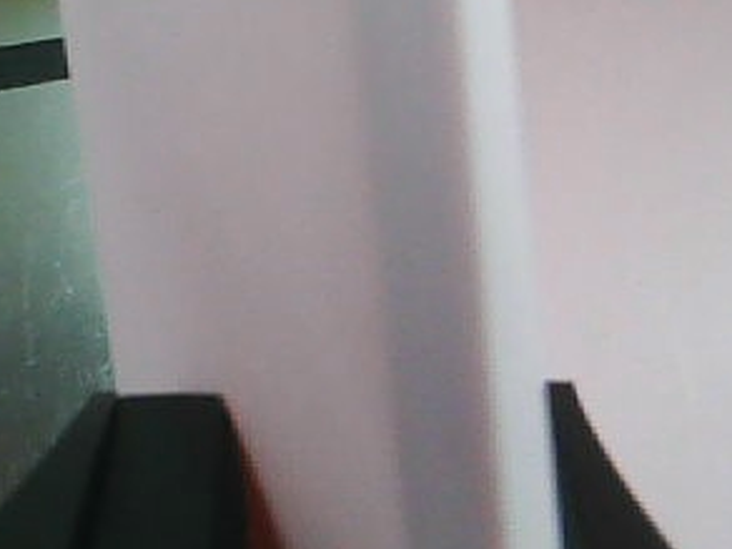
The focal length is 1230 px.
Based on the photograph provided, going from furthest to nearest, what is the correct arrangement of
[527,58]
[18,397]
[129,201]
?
[18,397] → [527,58] → [129,201]

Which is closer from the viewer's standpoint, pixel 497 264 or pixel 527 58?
pixel 497 264

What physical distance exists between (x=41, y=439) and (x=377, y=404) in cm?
27.0

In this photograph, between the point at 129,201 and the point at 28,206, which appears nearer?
the point at 129,201

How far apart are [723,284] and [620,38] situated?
4.6cm

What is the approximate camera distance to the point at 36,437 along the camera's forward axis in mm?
335

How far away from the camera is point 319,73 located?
0.087 m

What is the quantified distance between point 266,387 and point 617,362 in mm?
115

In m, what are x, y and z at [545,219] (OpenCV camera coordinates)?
(0.029, -0.009, 0.200)

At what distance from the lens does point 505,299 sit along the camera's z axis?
74 mm

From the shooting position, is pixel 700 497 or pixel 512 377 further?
pixel 700 497

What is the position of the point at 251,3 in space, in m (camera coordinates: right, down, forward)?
(-0.009, -0.021, 0.096)

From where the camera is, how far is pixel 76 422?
103mm

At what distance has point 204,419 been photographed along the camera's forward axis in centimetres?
10.3

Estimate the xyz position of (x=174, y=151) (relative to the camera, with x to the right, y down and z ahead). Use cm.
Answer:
(-1.9, -1.2, 12.0)

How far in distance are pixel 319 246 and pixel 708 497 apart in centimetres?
14.3

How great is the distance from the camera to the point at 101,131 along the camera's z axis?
15.3 centimetres

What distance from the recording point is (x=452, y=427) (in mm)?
76

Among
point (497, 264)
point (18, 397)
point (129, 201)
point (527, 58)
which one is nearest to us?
point (497, 264)

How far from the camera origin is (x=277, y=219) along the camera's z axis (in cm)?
9.8

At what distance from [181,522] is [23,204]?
26.3cm

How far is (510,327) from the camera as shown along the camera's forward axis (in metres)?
0.074
